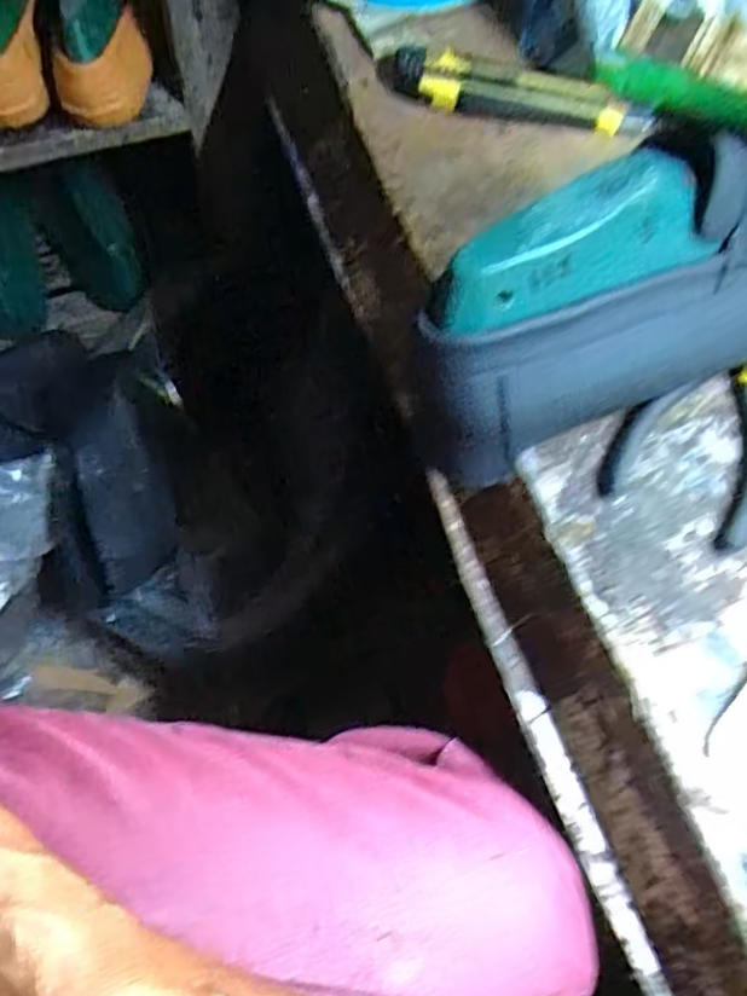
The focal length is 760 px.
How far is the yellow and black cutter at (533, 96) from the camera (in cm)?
46.7
